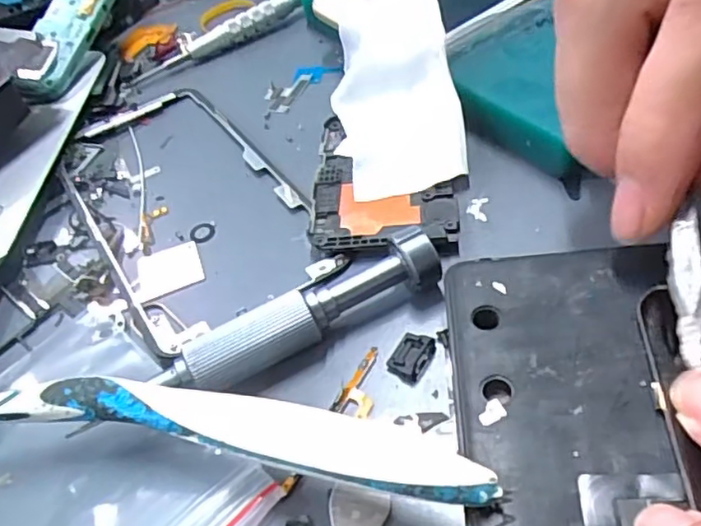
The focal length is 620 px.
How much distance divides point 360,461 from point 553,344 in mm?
53

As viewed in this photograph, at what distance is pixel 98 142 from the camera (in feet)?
0.856

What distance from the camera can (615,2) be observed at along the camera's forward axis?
136 mm

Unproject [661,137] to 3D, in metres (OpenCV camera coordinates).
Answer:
(0.066, -0.027, 0.132)

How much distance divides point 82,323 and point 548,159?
157 mm

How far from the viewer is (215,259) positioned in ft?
0.676

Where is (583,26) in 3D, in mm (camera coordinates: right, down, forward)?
(53, -54, 141)

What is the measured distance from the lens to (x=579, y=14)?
141mm

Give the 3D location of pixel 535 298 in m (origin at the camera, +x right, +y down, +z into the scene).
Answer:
(0.046, 0.009, 0.153)

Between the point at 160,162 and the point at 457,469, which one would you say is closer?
the point at 457,469

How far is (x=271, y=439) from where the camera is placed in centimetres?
13.5

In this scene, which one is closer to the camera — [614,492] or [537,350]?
[614,492]

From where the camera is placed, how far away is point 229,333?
0.168 metres

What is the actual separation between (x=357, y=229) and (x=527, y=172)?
0.197ft

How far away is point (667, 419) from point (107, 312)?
15.8cm

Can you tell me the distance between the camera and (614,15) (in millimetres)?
137

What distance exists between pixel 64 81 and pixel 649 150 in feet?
0.806

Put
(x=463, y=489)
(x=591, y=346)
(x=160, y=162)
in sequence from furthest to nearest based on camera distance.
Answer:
(x=160, y=162) > (x=591, y=346) > (x=463, y=489)

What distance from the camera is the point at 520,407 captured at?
0.445 ft

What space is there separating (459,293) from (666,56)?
2.74 inches

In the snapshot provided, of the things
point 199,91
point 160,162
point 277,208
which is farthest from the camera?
point 199,91

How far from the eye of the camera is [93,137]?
262 mm

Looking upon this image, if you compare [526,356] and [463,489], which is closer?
[463,489]
